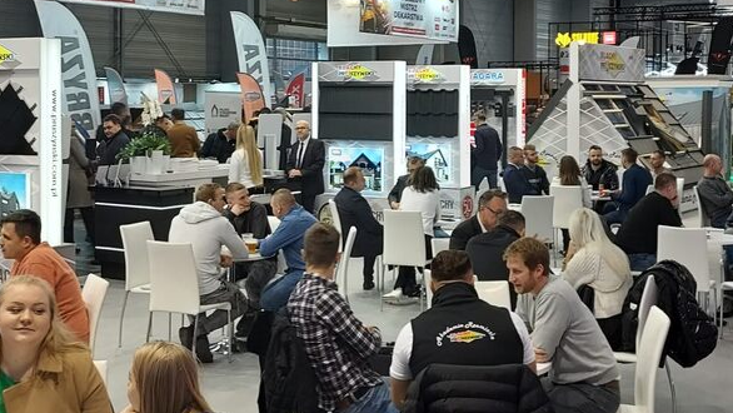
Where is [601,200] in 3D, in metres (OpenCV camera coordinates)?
(2.42, -0.06, 10.48)

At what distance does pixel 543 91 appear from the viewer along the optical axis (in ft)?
79.3

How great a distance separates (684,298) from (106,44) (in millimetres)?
15429

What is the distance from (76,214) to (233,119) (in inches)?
215

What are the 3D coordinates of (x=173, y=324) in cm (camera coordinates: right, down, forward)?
(-140, 85, 752)

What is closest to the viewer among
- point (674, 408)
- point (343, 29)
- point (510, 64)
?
point (674, 408)

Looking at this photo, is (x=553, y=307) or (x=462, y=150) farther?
(x=462, y=150)

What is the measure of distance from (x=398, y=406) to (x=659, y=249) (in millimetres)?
3660

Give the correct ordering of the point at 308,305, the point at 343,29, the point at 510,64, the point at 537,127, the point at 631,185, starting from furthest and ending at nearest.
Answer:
the point at 510,64 → the point at 343,29 → the point at 537,127 → the point at 631,185 → the point at 308,305

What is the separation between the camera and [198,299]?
6112 mm

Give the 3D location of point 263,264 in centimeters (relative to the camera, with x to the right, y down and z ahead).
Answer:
(-66, 37, 657)

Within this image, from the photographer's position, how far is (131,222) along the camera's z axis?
9263mm

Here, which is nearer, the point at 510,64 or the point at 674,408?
the point at 674,408

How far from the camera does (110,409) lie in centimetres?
324

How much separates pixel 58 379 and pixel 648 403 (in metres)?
2.25

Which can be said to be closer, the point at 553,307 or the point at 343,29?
the point at 553,307

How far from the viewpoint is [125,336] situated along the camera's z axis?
24.0 ft

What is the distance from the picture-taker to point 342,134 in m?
11.3

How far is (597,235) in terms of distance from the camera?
543 centimetres

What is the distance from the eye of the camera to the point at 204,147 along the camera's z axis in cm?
1405

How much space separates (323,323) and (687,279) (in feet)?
6.97

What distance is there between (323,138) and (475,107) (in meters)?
8.70

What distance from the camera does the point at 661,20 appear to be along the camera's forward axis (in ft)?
81.7
